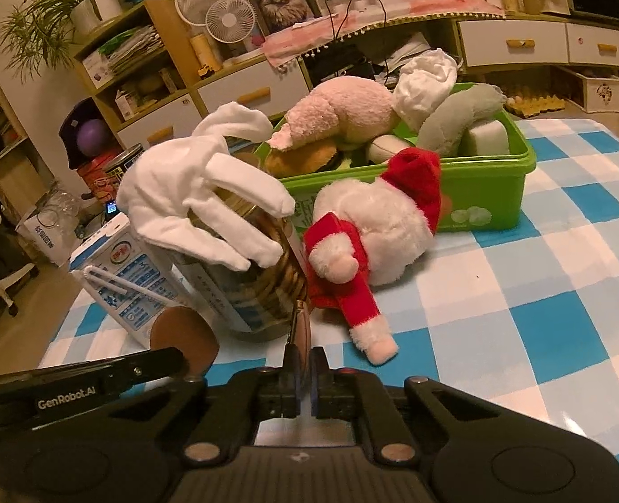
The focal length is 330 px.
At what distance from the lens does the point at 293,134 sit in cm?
25.2

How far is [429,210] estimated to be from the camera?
0.20 m

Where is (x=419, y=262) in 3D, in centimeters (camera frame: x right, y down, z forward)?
(8.0, 0.7, 23.4)

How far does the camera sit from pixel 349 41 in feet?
3.32

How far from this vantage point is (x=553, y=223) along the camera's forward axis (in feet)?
0.71

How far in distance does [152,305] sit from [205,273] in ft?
0.34

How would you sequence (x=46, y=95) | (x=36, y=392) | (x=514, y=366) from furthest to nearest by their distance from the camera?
(x=46, y=95) → (x=514, y=366) → (x=36, y=392)

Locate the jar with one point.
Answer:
(252, 288)

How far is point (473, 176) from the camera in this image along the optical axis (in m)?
0.20

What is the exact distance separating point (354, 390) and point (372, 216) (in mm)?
129

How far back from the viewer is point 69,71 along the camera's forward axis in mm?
1115

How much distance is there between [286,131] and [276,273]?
130 millimetres

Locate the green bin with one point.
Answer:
(489, 189)

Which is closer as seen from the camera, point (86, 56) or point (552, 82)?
point (86, 56)

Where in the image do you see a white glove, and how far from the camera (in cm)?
(203,199), 14.6 cm

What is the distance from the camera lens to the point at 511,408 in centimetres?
13.6

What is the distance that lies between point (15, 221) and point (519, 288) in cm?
219.7

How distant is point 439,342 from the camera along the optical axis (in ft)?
0.60

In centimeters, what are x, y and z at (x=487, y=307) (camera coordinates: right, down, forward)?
(11.3, 3.3, 18.7)

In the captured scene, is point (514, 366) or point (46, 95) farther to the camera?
point (46, 95)
